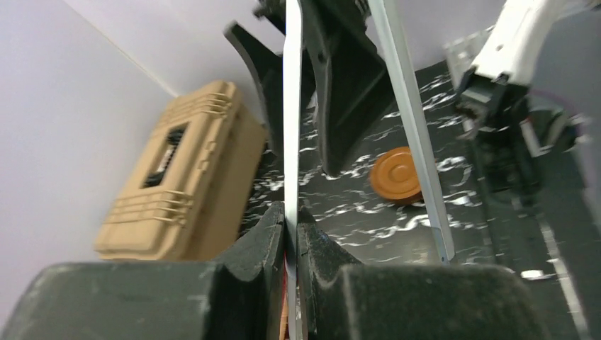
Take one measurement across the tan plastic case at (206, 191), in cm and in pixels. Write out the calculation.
Real size ≈ 27.2 cm
Endpoints: (141, 156), (243, 211)
Size in pixels = √((243 − 141)² + (211 − 156)²) = 116 px
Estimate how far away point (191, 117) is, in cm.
69.4
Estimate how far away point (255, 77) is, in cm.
27.2
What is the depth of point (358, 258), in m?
0.538
